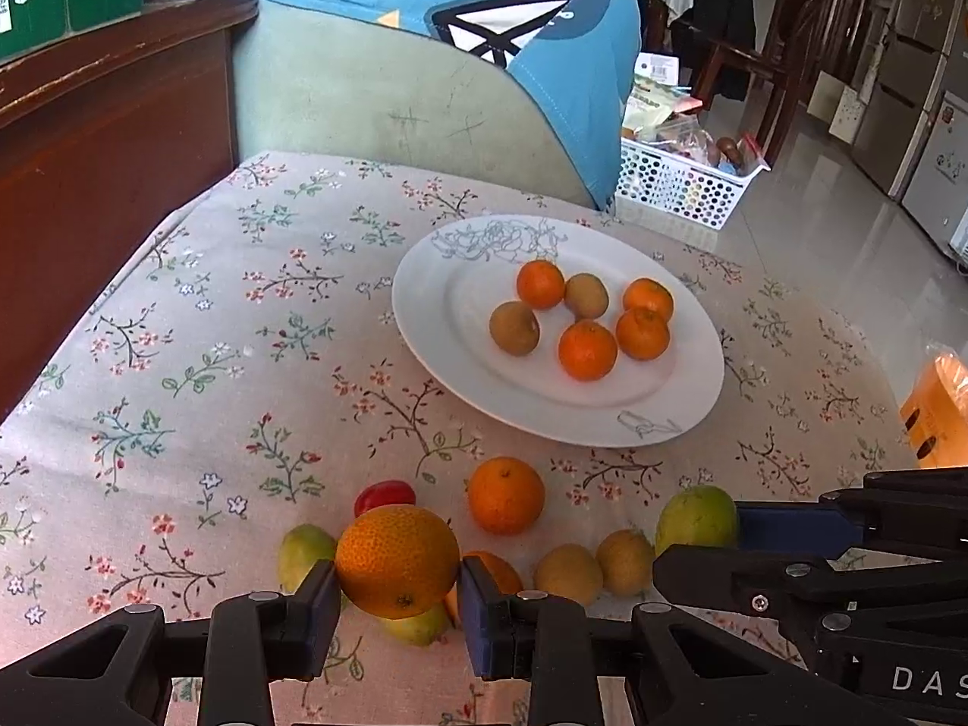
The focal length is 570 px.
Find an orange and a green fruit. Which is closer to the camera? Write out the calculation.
Orange: at (395, 560), depth ≈ 13.6 cm
Green fruit: at (699, 515), depth ≈ 16.0 cm
Comparison: 13.6 < 16.0
Closer: orange
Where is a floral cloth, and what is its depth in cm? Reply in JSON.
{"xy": [240, 381], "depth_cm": 28.6}
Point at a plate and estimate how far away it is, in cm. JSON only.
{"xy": [459, 272], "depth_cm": 34.3}
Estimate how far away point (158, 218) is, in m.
0.366
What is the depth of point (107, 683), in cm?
6.7
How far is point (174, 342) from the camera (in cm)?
30.1
